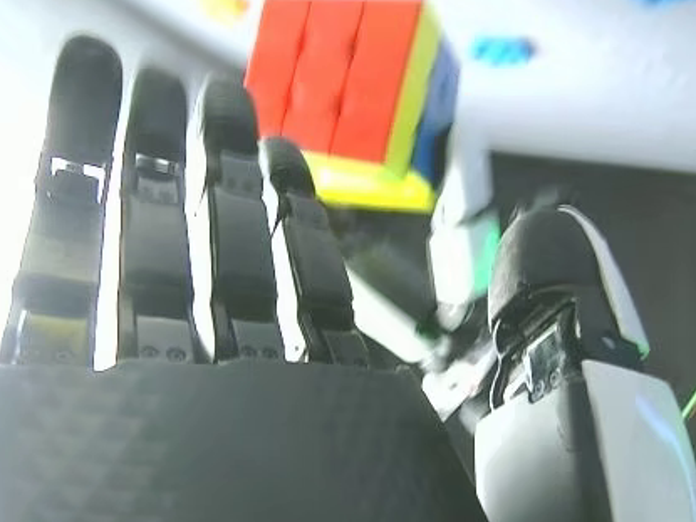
1. Along the viewing direction, how far away is pixel (549, 89), in cm? A rough figure will do.
The depth of pixel (549, 89) is 58 cm.
2. i need the depth for pixel (510, 175)
(Unit: cm) A rough figure will do.
The distance between the lens and pixel (510, 175) is 102 cm.
3. I need to know which of pixel (666, 316) and pixel (557, 106) is farther from the camera.
Of pixel (666, 316) and pixel (557, 106), the one farther from the camera is pixel (666, 316).
4. Is the separation between pixel (195, 20) and the camera under 100 cm? Yes or no?
yes
5. Which is nearer to us in this shot, pixel (639, 257) or pixel (602, 7)?
Comparing pixel (639, 257) with pixel (602, 7), the nearer to the camera is pixel (602, 7).
6. distance from pixel (666, 316) to pixel (557, 106), in cm? A rough figure will do.
A straight line from pixel (666, 316) to pixel (557, 106) would be 62 cm long.
7. How much is the distance from pixel (602, 7) to pixel (639, 257), in cm? A rough figure will do.
The direct distance between pixel (602, 7) and pixel (639, 257) works out to 76 cm.
